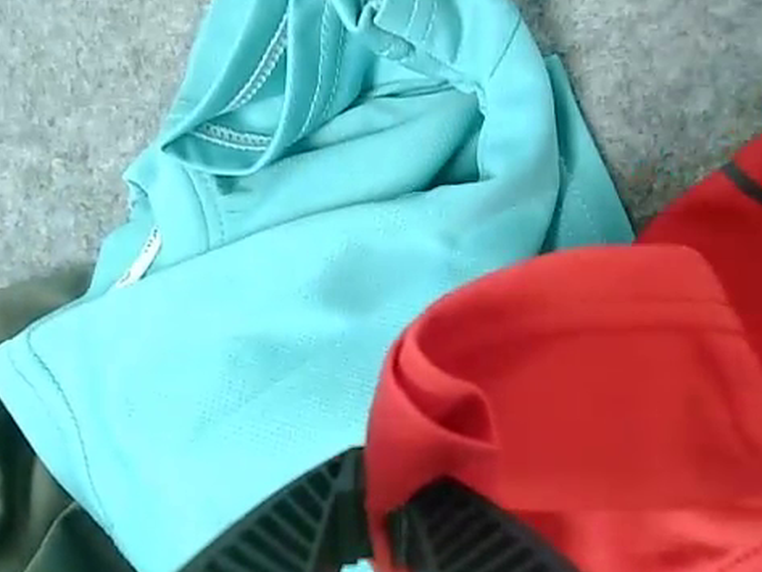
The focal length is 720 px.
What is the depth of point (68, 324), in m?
0.201
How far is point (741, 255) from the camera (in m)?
0.172
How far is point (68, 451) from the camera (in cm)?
20.8
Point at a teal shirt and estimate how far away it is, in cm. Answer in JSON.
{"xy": [314, 276], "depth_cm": 18.7}
